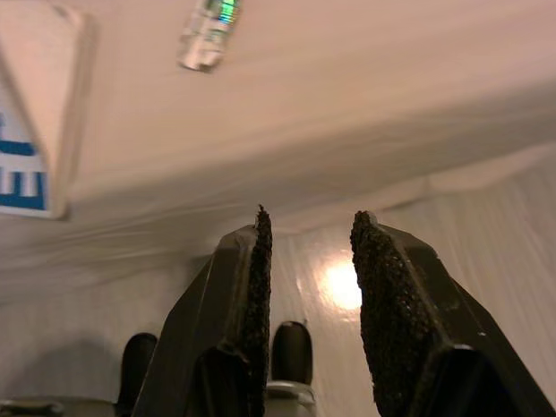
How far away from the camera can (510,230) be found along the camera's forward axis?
660 millimetres

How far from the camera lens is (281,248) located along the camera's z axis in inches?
26.08

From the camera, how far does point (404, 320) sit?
68mm

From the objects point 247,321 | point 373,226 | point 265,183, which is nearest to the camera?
point 247,321

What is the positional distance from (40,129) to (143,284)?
1.582 feet

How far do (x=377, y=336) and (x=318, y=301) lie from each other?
580mm

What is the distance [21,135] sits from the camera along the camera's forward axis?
0.223 m

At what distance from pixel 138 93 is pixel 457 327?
0.783 feet

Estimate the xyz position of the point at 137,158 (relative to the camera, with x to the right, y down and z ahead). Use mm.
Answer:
(-93, -33, 239)

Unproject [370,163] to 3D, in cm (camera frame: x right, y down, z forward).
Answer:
(7.9, -3.9, 31.2)

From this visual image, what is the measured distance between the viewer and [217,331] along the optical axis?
6.2 cm

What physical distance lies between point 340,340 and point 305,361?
6.9 cm

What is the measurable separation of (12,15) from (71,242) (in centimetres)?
16.1

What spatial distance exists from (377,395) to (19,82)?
25.7 centimetres

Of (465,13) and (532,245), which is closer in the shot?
(465,13)

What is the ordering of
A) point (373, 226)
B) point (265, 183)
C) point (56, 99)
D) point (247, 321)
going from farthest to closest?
point (265, 183) > point (56, 99) > point (373, 226) > point (247, 321)

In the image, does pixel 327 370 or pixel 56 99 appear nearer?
pixel 56 99

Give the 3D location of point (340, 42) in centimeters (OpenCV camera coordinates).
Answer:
(4.3, -11.4, 24.9)

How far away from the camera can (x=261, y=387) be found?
0.230 ft

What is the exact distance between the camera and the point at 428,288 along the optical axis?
67mm

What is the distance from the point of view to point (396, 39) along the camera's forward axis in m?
0.250

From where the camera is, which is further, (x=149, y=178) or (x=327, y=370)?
(x=327, y=370)

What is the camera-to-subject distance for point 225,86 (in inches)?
9.57
